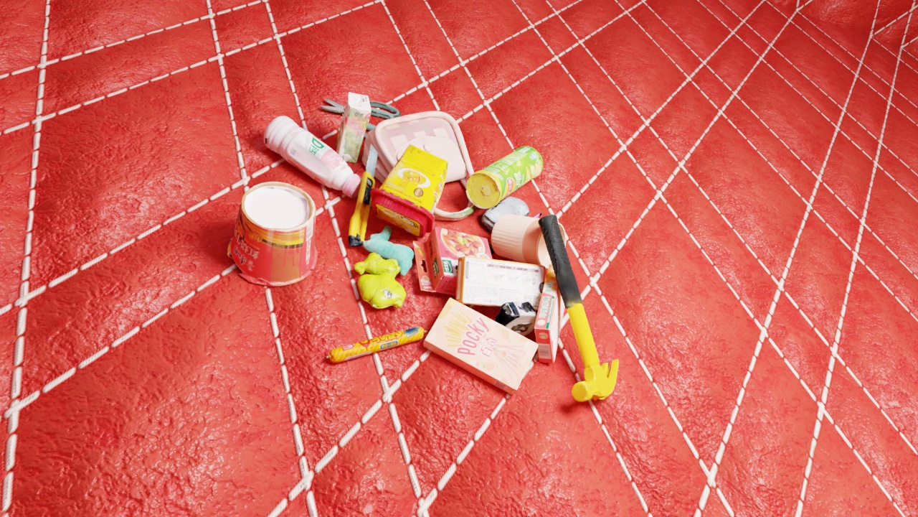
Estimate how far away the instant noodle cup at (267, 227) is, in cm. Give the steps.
Edges: (272, 181), (272, 286)
True size across the line of sight ~ 16.1 cm
Apparent size = 286 - 181 = 105 px
Focal length ~ 660 px
Depth = focal length * true size / apparent size = 660 * 16.1 / 105 = 101.2 cm
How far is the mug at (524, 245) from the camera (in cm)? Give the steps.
Edges: (490, 241), (545, 241)
True size across the line of sight ~ 9.6 cm
Apparent size = 545 - 490 = 55 px
Depth = focal length * true size / apparent size = 660 * 9.6 / 55 = 115.2 cm
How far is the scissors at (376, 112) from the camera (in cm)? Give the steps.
Edges: (319, 108), (400, 112)
True size across the line of sight ~ 16.5 cm
Apparent size = sqrt((400 - 319)**2 + (112 - 108)**2) = 81 px
Depth = focal length * true size / apparent size = 660 * 16.5 / 81 = 134.4 cm
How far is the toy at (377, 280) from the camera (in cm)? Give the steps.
Edges: (377, 254), (377, 309)
True size across the line of sight ~ 8.7 cm
Apparent size = 309 - 254 = 55 px
Depth = focal length * true size / apparent size = 660 * 8.7 / 55 = 104.4 cm
